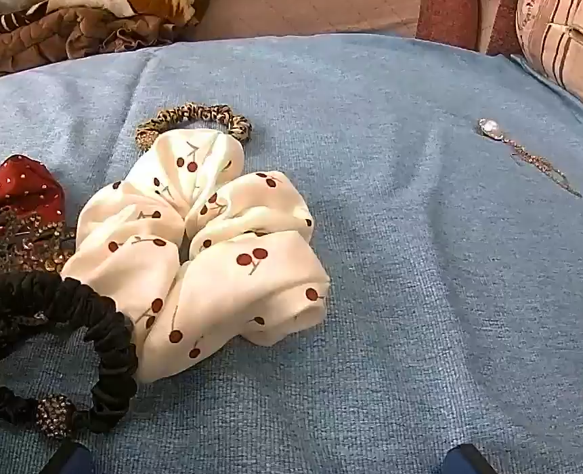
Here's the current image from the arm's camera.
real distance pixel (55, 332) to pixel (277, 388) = 3.1 inches
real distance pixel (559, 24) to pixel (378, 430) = 19.6 inches
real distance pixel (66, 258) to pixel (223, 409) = 2.9 inches
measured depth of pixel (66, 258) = 5.0 inches
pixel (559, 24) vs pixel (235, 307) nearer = Pixel (235, 307)
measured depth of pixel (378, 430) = 4.2 inches
